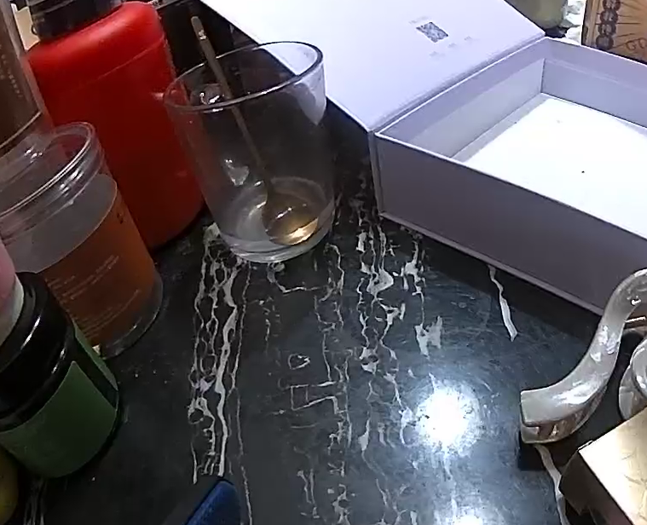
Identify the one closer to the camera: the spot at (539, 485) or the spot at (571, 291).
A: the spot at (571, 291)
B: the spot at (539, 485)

B: the spot at (539, 485)

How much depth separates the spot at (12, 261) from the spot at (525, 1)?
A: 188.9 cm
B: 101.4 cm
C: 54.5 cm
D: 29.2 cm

D: 29.2 cm

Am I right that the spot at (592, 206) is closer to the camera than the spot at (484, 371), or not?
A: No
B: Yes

A: No

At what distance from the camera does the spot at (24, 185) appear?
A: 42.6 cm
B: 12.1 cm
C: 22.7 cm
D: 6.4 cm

C: 22.7 cm

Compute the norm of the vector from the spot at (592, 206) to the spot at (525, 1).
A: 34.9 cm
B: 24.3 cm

A: 34.9 cm

